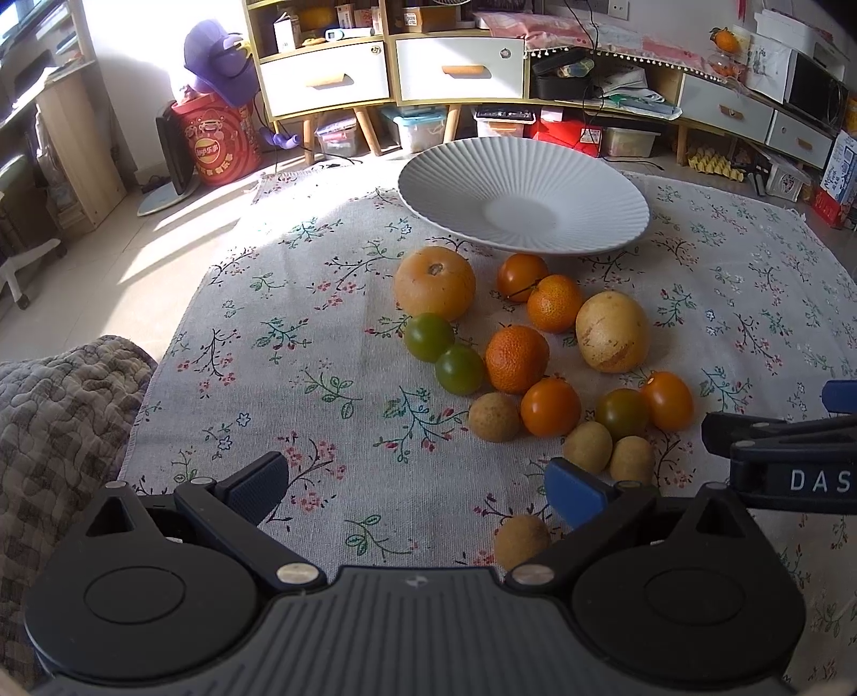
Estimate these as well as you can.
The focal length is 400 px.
<question>A vertical partition drawn in the image halfway between the red drum and the yellow pear @ (612, 331) splits the picture in two. Which part holds the red drum: left or right?</question>
<answer>left</answer>
<question>If you slide a sheet of paper up over the printed photo from its bottom edge, which of the large orange pear @ (435, 282) or the red drum gets hidden first?</question>
<answer>the large orange pear</answer>
<question>If a tape measure were stretched from the large orange pear @ (435, 282) to the yellow pear @ (612, 331), which way would it unroll in the image, left or right?</question>
<answer>right</answer>
<question>Suppose the left side of the image were blacked out. Would the red drum be hidden?</question>
<answer>yes</answer>
<question>In a depth map coloured red for near and blue for far, would the red drum be bluer than the yellow pear @ (612, 331)?</question>
<answer>yes</answer>
